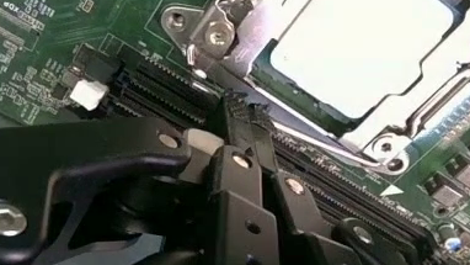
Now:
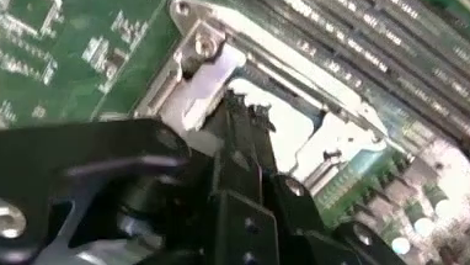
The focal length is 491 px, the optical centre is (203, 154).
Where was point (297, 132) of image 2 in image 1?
[428, 29]
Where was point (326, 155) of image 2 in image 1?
[459, 66]
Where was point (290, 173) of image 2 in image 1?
[411, 88]
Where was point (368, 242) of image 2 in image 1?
on the gripper
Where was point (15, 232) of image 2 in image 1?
on the gripper
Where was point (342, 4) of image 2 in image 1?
out of view
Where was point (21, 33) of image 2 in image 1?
out of view
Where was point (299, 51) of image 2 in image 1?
out of view
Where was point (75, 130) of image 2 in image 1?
on the gripper
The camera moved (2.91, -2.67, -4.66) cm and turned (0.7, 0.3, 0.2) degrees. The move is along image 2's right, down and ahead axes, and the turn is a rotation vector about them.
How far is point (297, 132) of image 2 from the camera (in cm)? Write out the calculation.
In image 1: (428, 29)
Lens distortion: small
Corrected for the turn = (428, 29) rotated by (-0.7, -0.3, -0.2) degrees = (424, 35)
Disparity in x = 424 − 297 = 127 px
Pixels from centre = 424 − 203 = 221 px
Depth = (focal length × move right − pixels from centre × move ahead) ÷ disparity = (491 × 2.91 − 221 × (-4.66)) ÷ 127 = (1428.81 − (-1029.86)) ÷ 127 = 2458.67 ÷ 127 = 19.4 cm
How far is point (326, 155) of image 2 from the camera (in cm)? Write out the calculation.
In image 1: (459, 66)
Lens distortion: small
Corrected for the turn = (459, 66) rotated by (-0.7, -0.3, -0.2) degrees = (455, 72)
Disparity in x = 455 − 326 = 129 px
Pixels from centre = 455 − 203 = 252 px
Depth = (focal length × move right − pixels from centre × move ahead) ÷ disparity = (491 × 2.91 − 252 × (-4.66)) ÷ 129 = (1428.81 − (-1174.32)) ÷ 129 = 2603.13 ÷ 129 = 20.2 cm
